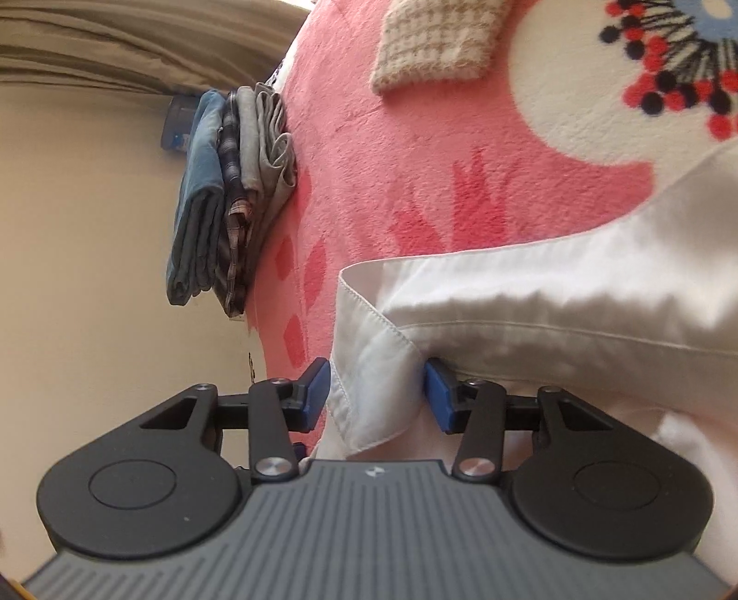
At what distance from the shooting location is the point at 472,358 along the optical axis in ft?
0.42

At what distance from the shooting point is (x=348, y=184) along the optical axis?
248 mm

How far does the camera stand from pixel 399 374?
0.455ft

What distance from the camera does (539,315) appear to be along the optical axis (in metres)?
0.10

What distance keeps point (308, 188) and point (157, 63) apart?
1.30 meters

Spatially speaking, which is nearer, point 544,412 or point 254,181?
point 544,412

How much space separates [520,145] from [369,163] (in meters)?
0.12

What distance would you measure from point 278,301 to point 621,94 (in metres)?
0.33

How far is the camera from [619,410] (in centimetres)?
8.3

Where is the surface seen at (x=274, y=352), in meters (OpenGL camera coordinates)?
(-0.104, -0.055, -0.345)

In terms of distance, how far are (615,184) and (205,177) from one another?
0.32 meters

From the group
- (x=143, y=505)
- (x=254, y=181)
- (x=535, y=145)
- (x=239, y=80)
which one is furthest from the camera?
(x=239, y=80)

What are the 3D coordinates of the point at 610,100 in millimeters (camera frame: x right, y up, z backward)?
(89, 75, -90)

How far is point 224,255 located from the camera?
0.37 metres

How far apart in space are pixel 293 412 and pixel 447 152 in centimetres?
14.7

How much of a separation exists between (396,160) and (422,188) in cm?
3.5

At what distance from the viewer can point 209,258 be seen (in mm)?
381

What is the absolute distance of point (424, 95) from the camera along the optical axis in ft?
0.61

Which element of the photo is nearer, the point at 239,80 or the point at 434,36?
the point at 434,36

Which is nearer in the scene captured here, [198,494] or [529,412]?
[198,494]

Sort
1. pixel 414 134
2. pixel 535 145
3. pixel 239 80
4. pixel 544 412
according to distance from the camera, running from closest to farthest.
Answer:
pixel 544 412 → pixel 535 145 → pixel 414 134 → pixel 239 80

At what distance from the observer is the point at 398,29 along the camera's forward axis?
17.4cm

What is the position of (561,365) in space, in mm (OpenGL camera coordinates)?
(60, -21, -99)
